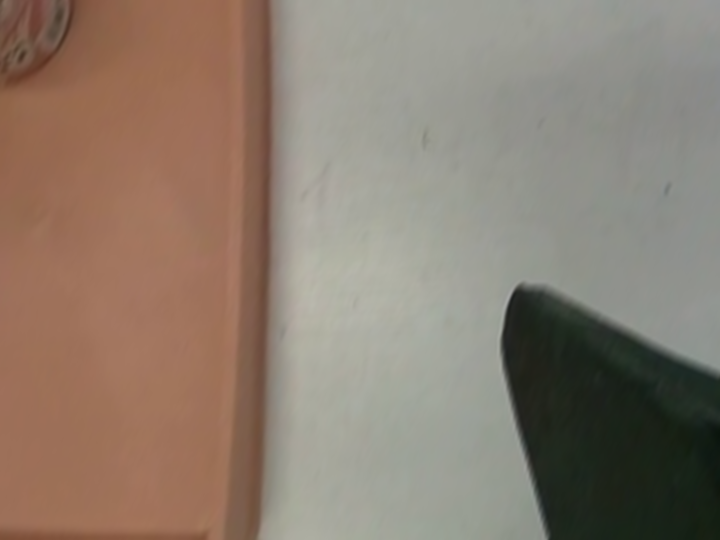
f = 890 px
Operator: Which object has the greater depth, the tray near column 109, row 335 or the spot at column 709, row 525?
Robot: The tray near column 109, row 335, it's more distant.
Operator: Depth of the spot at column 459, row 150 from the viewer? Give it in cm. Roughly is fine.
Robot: The spot at column 459, row 150 sits about 43 centimetres away.
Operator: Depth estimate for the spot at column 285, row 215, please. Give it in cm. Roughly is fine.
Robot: Around 44 centimetres.
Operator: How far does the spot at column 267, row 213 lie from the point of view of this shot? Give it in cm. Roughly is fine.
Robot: Looks like 44 centimetres.
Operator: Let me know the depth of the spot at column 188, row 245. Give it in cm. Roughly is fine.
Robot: I'd say 44 centimetres.
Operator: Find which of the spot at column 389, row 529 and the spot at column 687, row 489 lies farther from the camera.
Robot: That would be the spot at column 389, row 529.
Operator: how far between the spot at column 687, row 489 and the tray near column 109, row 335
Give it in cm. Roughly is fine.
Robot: About 38 centimetres apart.
